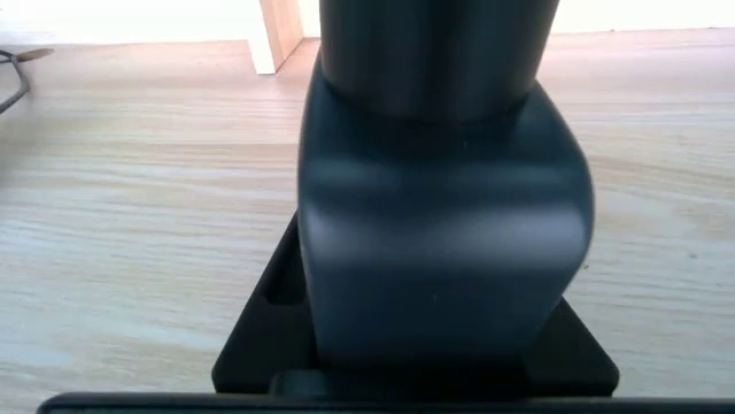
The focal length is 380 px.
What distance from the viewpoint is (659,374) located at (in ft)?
0.43

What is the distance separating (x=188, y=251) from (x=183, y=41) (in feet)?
1.11

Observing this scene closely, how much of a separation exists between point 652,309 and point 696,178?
0.340 feet

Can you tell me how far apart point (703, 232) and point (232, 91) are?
1.105 ft

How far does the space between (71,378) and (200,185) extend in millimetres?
123

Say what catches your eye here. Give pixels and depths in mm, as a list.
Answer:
- bottle [442,219]: 49 mm

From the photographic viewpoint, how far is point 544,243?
0.163ft

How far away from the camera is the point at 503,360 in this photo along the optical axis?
0.227 feet

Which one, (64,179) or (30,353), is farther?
(64,179)

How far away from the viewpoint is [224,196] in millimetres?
230

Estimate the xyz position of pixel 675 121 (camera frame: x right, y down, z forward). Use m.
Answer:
(0.202, -0.056, 0.246)

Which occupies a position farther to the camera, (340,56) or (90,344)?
(90,344)

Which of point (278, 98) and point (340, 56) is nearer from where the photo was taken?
point (340, 56)

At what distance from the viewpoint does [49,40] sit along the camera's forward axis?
0.48m

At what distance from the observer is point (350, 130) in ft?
0.17

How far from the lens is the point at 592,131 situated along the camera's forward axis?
245mm

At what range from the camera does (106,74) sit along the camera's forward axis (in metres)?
0.39

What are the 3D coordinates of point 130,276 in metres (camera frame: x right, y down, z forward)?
(-0.118, 0.035, 0.187)
